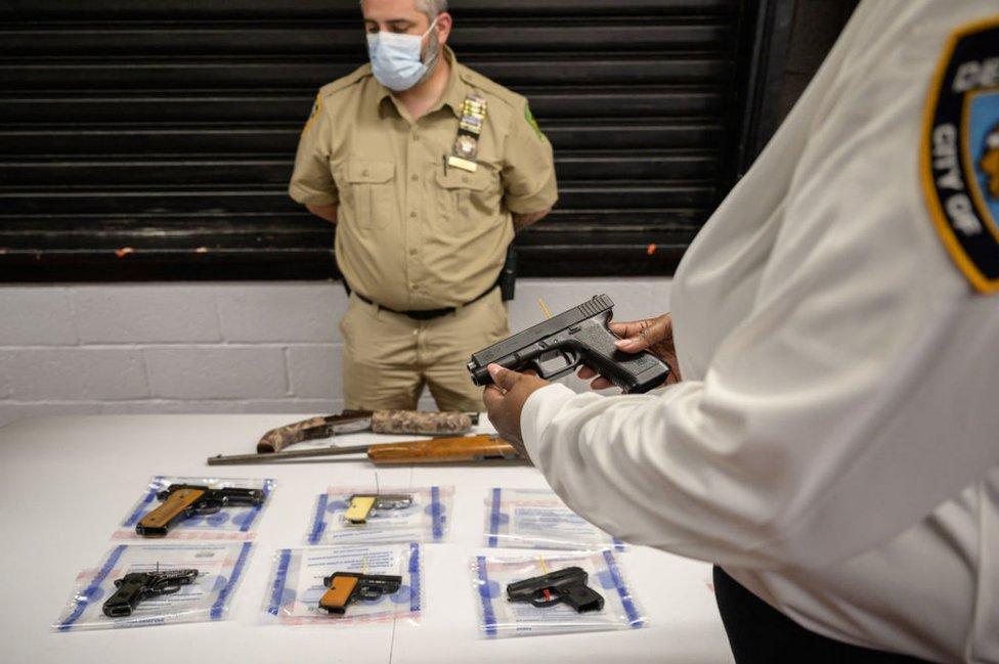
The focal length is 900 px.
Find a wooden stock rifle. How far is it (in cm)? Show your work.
Location: (395, 453)
Edge pixels: (208, 459), (515, 450)
Span in pixels = √((515 - 208)² + (459 - 450)²) = 307 px
Real span ≈ 48.7 cm
Depth = focal length · real span / span in pixels = 900 · 48.7 / 307 = 142.8 cm
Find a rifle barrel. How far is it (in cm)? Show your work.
Location: (290, 455)
Edge pixels: (208, 461), (367, 447)
Span in pixels = √((367 - 208)² + (461 - 447)²) = 160 px
Real span ≈ 25.9 cm
Depth = focal length · real span / span in pixels = 900 · 25.9 / 160 = 145.7 cm
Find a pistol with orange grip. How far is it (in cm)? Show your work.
Location: (192, 505)
Edge pixels: (135, 526), (261, 490)
Span in pixels = √((261 - 135)² + (526 - 490)²) = 131 px
Real span ≈ 19.2 cm
Depth = focal length · real span / span in pixels = 900 · 19.2 / 131 = 131.9 cm
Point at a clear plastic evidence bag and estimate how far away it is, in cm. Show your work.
Location: (157, 585)
Edge pixels: (52, 626), (245, 565)
Span in pixels = √((245 - 52)² + (626 - 565)²) = 202 px
Real span ≈ 25.9 cm
Depth = focal length · real span / span in pixels = 900 · 25.9 / 202 = 115.4 cm
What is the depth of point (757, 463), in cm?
69.7
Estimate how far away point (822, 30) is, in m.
2.049
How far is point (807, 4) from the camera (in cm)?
203.2
